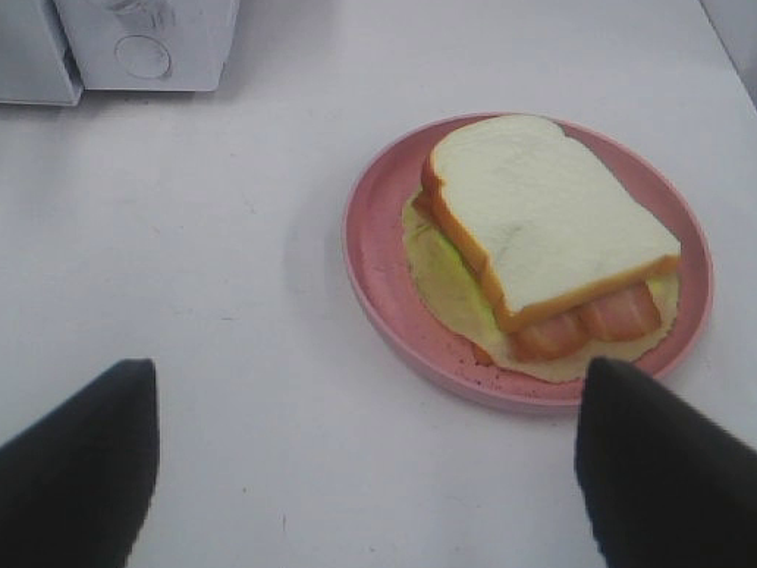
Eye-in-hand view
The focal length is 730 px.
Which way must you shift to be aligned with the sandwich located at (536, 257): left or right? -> right
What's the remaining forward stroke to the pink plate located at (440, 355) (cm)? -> That'd be 24.1 cm.
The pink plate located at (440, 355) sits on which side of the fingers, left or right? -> right
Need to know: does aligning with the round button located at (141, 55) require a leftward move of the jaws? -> Yes
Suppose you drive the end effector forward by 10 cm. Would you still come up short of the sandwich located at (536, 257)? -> Yes
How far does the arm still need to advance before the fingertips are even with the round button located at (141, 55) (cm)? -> About 40.0 cm, forward only.
